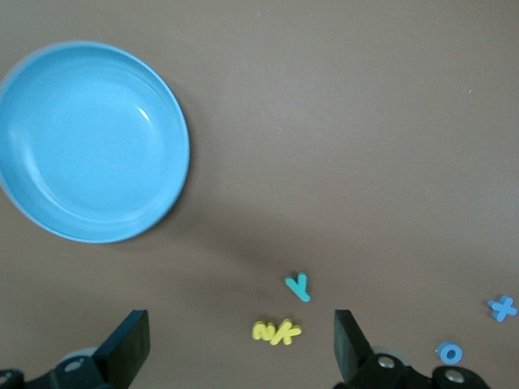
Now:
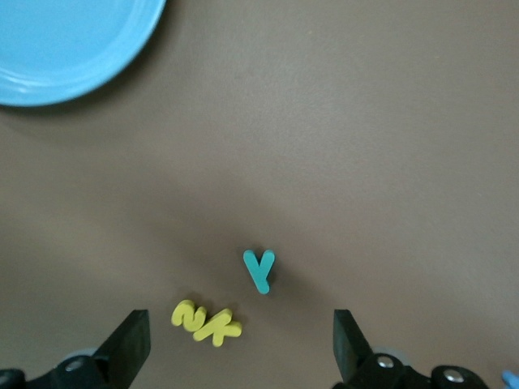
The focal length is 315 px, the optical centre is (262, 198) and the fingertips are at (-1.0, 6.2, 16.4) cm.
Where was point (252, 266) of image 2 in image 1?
[293, 286]
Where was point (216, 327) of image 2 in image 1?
[283, 333]
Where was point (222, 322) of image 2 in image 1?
[286, 328]
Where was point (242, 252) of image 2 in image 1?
[284, 279]
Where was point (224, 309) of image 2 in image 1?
[284, 319]
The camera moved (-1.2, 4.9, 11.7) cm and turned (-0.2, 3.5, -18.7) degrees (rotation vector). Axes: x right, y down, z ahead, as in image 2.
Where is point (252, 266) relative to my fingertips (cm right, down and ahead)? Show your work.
In image 1: (293, 286)
Lens distortion: small
Corrected for the turn = (293, 286) rotated by (0.2, -3.5, 18.7) degrees = (244, 287)
Parallax in y = 287 - 266 = 21 px
Pixels from centre = 287 - 198 = 89 px
Depth = (focal length × move down - pixels from centre × move ahead) / parallax = (315 × 4.9 - 89 × 11.7) / 21 = (1543.5 - 1041.3) / 21 = 502.2 / 21 = 23.9 cm
Right of the camera = (x - centre x) × depth / focal length = (252 - 262) × 23.9 / 315 = -0.8 cm
Down from the camera = (y - centre y) × depth / focal length = (266 - 198) × 23.9 / 315 = 5.2 cm
Offset = (right, down, depth) - fingertips = (-0.8, 5.2, 23.9) - (-1.0, 6.2, 16.4) = (0.2, -1.0, 7.5) cm
Between the fingers? no
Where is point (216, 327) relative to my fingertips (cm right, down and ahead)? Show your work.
In image 1: (283, 333)
Lens distortion: small
Corrected for the turn = (283, 333) rotated by (0.2, -3.5, 18.7) degrees = (220, 328)
Parallax in x = 220 - 216 = 4 px, too small to triangulate
Estimated depth ≈ 24.2 cm
Right of the camera = (x - centre x) × depth / focal length = (216 - 262) × 24.2 / 315 = -3.5 cm
Down from the camera = (y - centre y) × depth / focal length = (327 - 198) × 24.2 / 315 = 9.9 cm
Offset = (right, down, depth) - fingertips = (-3.5, 9.9, 24.2) - (-1.0, 6.2, 16.4) = (-2.5, 3.7, 7.8) cm
Between the fingers? no
